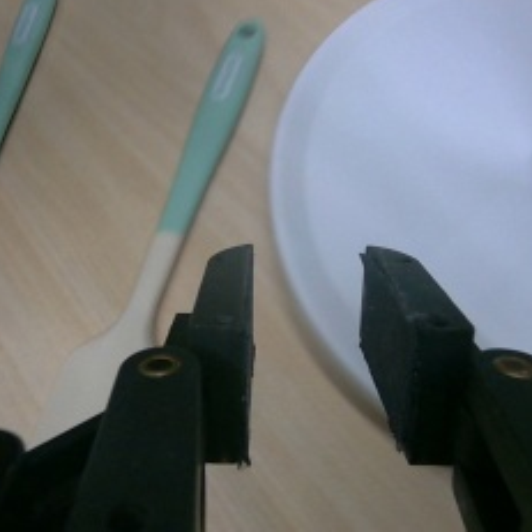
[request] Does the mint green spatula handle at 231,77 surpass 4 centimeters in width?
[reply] no
